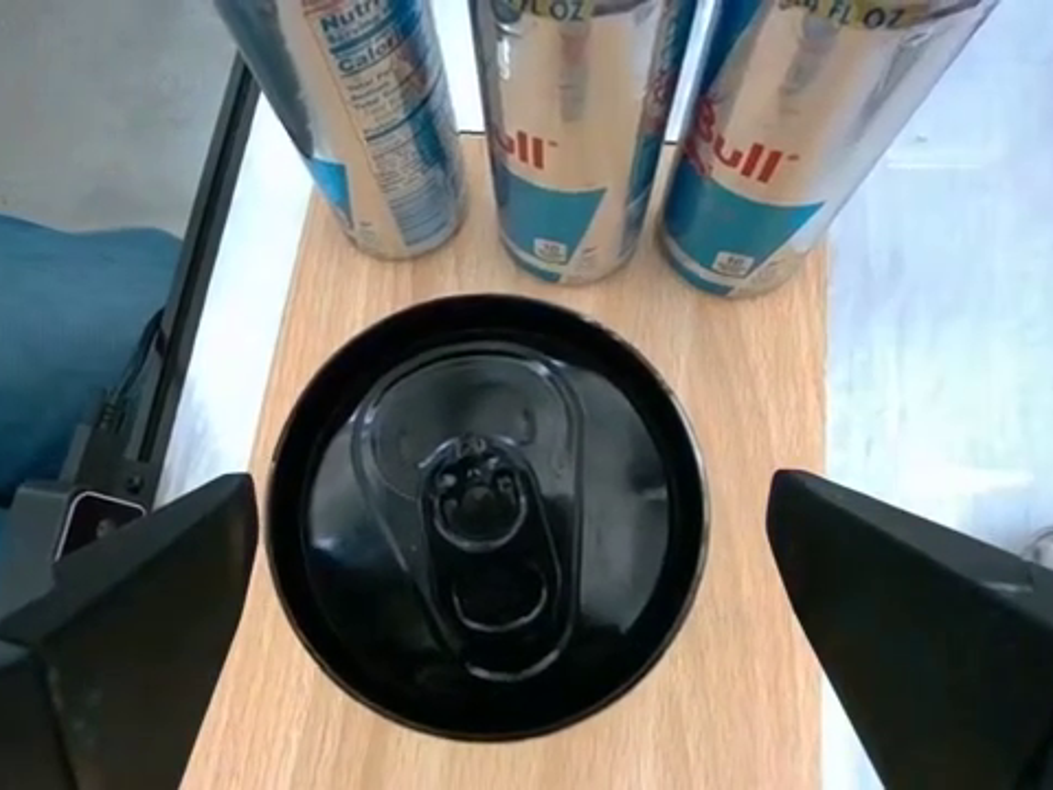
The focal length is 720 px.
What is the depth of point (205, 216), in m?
0.343
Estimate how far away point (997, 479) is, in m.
0.264
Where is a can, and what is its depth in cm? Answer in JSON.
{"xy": [821, 69], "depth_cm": 14.2}
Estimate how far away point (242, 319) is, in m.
0.324
